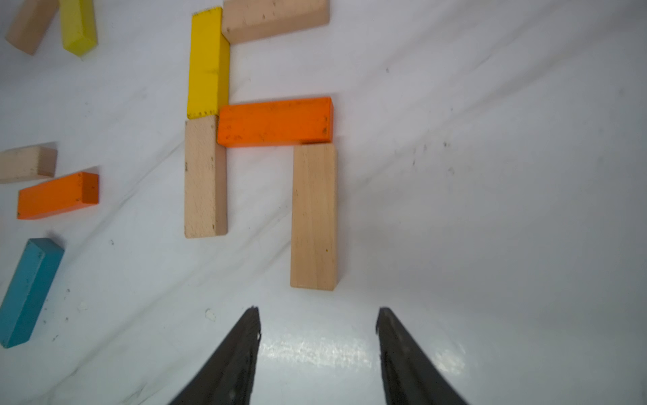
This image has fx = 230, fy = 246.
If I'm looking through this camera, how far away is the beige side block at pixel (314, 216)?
~14.7 cm

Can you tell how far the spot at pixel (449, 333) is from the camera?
~13.5 cm

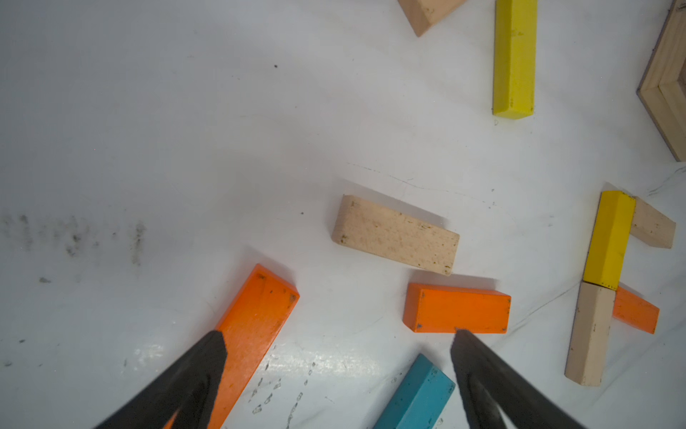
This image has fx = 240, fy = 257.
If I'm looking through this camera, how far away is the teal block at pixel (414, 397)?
~16.2 cm

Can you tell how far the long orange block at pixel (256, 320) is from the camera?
~12.8 cm

